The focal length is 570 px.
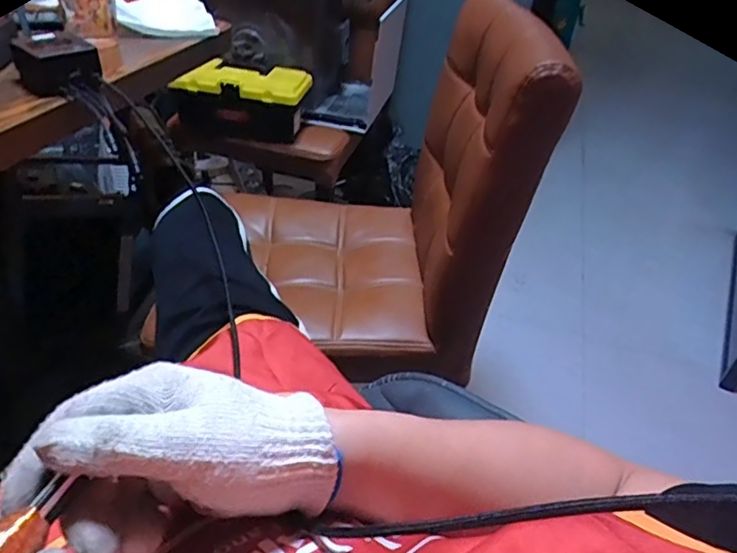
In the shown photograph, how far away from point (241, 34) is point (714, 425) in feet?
4.48

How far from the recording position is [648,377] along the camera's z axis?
1.29 metres

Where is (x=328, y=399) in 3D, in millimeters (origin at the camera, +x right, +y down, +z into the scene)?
(-37, 114, 532)

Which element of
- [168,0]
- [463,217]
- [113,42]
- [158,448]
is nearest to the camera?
[158,448]

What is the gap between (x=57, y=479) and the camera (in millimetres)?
256

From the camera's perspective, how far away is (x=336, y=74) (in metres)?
1.36

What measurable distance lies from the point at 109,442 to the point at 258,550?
3.87 inches

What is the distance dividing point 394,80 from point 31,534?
1.49m

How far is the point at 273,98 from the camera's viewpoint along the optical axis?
116.8 cm

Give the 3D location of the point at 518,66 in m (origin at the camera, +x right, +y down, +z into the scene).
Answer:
(0.178, -0.249, 0.681)

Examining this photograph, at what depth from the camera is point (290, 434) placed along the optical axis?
290 millimetres

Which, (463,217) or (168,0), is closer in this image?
(463,217)

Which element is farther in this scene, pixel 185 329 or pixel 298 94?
pixel 298 94

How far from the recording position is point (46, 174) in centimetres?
112.7

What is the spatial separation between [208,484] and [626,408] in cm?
126.4

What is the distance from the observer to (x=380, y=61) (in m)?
1.61

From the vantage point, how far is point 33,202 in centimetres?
107.0

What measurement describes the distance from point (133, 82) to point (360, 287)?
1.591 feet

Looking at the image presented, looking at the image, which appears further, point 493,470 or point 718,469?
point 718,469

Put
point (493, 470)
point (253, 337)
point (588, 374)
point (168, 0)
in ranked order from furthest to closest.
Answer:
point (588, 374), point (168, 0), point (253, 337), point (493, 470)

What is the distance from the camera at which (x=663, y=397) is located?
1291 millimetres

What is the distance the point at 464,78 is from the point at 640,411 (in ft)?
2.92

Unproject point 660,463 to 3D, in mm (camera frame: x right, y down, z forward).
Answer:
(675, 432, 1327)
